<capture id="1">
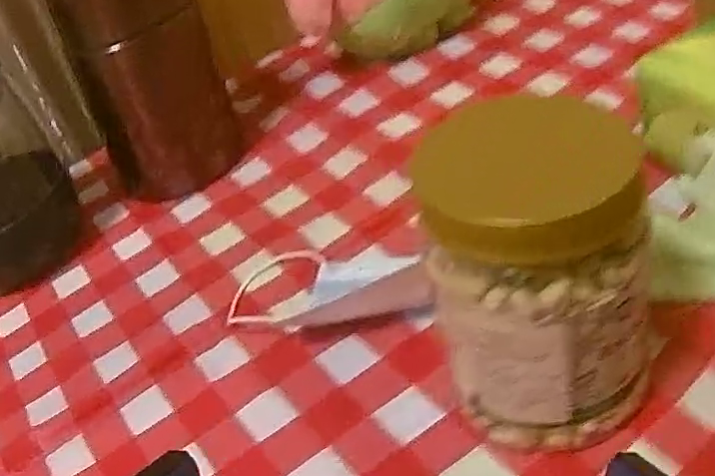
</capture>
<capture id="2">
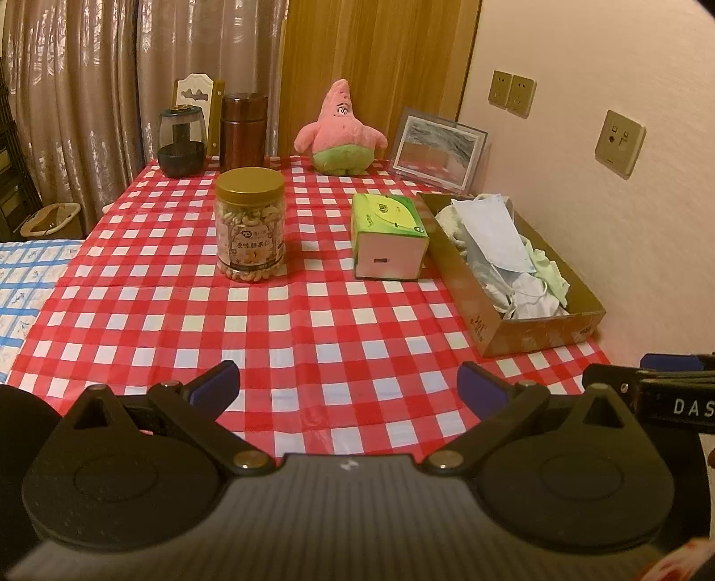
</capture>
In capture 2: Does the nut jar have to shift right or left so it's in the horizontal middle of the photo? Right.
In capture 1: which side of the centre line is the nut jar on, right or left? Right.
